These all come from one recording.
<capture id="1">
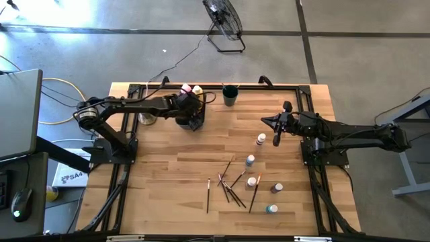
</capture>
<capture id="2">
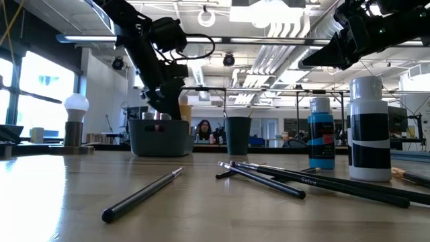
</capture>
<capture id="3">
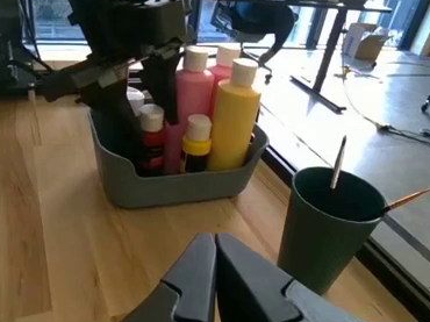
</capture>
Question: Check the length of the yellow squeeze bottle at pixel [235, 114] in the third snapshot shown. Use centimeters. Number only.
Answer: 12.6

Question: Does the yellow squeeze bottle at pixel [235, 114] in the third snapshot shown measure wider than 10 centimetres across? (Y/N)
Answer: N

